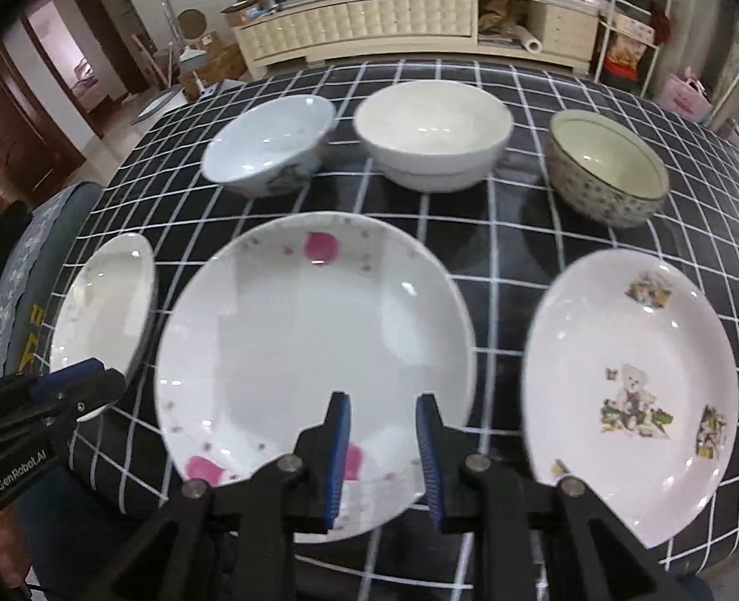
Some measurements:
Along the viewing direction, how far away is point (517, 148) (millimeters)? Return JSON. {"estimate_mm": 249}
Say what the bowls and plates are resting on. The bowls and plates are on a black cloth with white grid lines.
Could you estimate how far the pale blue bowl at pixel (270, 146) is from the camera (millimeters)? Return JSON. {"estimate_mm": 269}
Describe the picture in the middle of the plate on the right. It shows a cartoon teddy bear with greenery around it.
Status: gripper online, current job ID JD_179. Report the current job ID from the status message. The current job ID is JD_179.
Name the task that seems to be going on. Handling or sorting dishes
